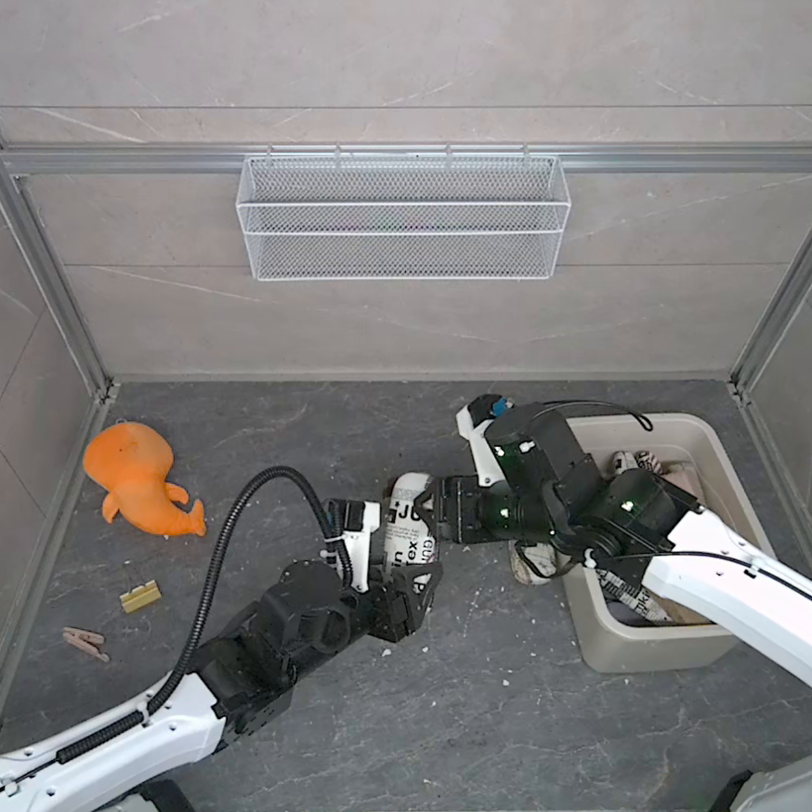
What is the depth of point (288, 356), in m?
1.24
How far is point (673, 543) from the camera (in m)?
0.50
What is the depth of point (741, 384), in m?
1.26
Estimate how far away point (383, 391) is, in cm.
122.4
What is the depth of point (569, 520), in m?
0.55
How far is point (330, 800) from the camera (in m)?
0.80
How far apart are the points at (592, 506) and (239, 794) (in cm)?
56.6
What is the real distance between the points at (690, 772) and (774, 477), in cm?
54.1
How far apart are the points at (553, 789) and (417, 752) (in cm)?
16.6
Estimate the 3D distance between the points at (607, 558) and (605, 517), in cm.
3.1
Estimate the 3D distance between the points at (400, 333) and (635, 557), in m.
0.76
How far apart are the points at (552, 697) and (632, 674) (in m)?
0.11
